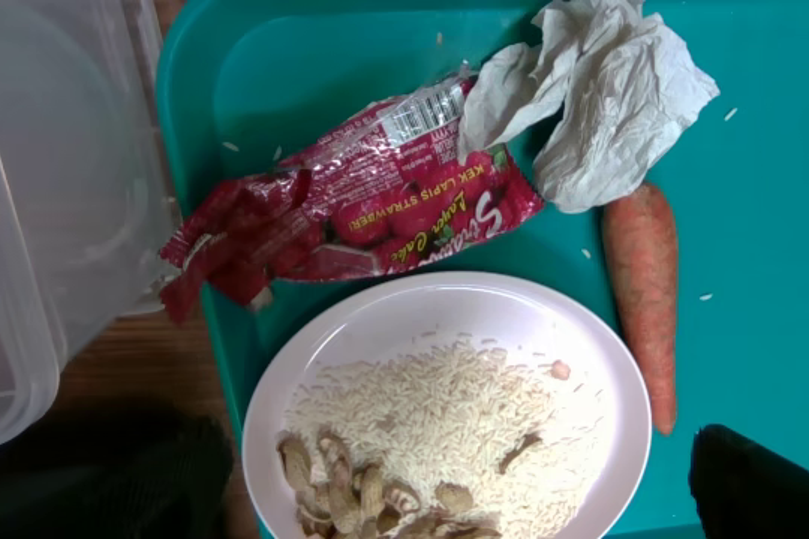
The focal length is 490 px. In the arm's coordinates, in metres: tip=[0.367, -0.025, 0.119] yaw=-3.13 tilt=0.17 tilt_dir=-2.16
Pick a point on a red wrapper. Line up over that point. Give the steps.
Red wrapper: at (367, 207)
Where the gripper would land: (433, 277)
Gap right in the image ~ -0.025 m
Gap up in the image ~ 0.028 m
Image right, in the arm's axes = (cos(yaw), sin(yaw)) = (cos(-3.13), sin(-3.13)) = (-1.000, -0.012)
Image up, in the arm's axes = (-sin(yaw), cos(yaw)) = (0.012, -1.000)
Move = gap right * image right + gap up * image up = -0.025 * (-1.000, -0.012) + 0.028 * (0.012, -1.000) = (0.025, -0.028) m
Goal = tip + move = (0.367, -0.025) + (0.025, -0.028) = (0.392, -0.053) m
Distance to move = sqrt(0.025**2 + (-0.028)**2) = 0.038 m
Already lined up (within 0.02 m)? 0.038 >= 0.02, so no
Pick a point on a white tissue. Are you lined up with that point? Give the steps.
White tissue: at (611, 66)
Where the gripper would land: (433, 277)
Gap right in the image ~ 0.050 m
Gap up in the image ~ 0.075 m
Image right, in the arm's axes = (cos(yaw), sin(yaw)) = (cos(-3.13), sin(-3.13)) = (-1.000, -0.012)
Image up, in the arm's axes = (-sin(yaw), cos(yaw)) = (0.012, -1.000)
Move = gap right * image right + gap up * image up = 0.050 * (-1.000, -0.012) + 0.075 * (0.012, -1.000) = (-0.049, -0.076) m
Goal = tip + move = (0.367, -0.025) + (-0.049, -0.076) = (0.318, -0.101) m
Distance to move = sqrt((-0.049)**2 + (-0.076)**2) = 0.090 m
Lined up (within 0.02 m)? 0.090 >= 0.02, so no
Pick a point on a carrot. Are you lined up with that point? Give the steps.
Carrot: at (637, 216)
Where the gripper would land: (433, 277)
Gap right in the image ~ 0.079 m
Gap up in the image ~ 0.024 m
Image right, in the arm's axes = (cos(yaw), sin(yaw)) = (cos(-3.13), sin(-3.13)) = (-1.000, -0.012)
Image up, in the arm's axes = (-sin(yaw), cos(yaw)) = (0.012, -1.000)
Move = gap right * image right + gap up * image up = 0.079 * (-1.000, -0.012) + 0.024 * (0.012, -1.000) = (-0.079, -0.025) m
Goal = tip + move = (0.367, -0.025) + (-0.079, -0.025) = (0.288, -0.050) m
Distance to move = sqrt((-0.079)**2 + (-0.025)**2) = 0.083 m
Lined up (within 0.02 m)? 0.083 >= 0.02, so no
